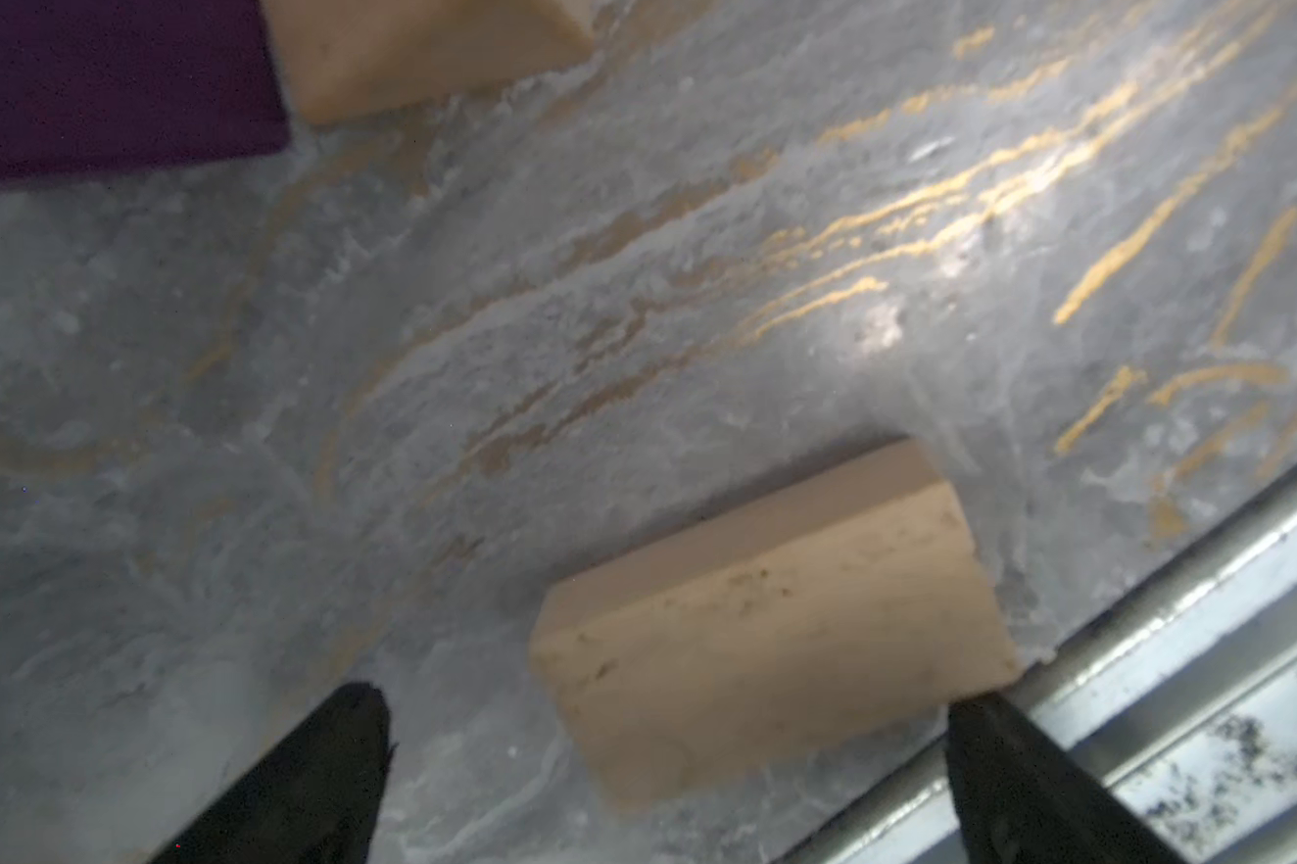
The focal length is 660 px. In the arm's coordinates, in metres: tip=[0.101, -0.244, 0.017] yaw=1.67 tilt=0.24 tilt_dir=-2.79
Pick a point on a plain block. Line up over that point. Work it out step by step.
Plain block: at (771, 620)
Going straight down, the gripper lands at: (668, 723)
Offset right in the picture ≈ 0.013 m
Offset up in the picture ≈ 0.019 m
Picture right, in the arm's axes = (cos(yaw), sin(yaw)) = (cos(1.67), sin(1.67)) = (-0.099, 0.995)
Picture up, in the arm's axes = (-sin(yaw), cos(yaw)) = (-0.995, -0.099)
Move = offset right × picture right + offset up × picture up = 0.013 × (-0.099, 0.995) + 0.019 × (-0.995, -0.099) = (-0.020, 0.011) m
Goal = tip + move = (0.101, -0.244) + (-0.020, 0.011) = (0.081, -0.233) m
Length of the move = √((-0.020)² + 0.011²) = 0.023 m
Lined up before the move (within 0.02 m)? 0.023 ≥ 0.02, so no
